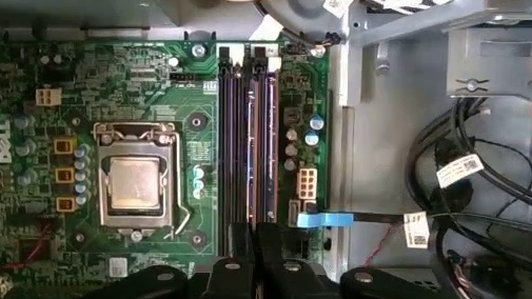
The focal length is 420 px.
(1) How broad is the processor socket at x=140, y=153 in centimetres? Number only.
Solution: 4.8
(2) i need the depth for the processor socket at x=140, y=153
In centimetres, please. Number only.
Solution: 25.5
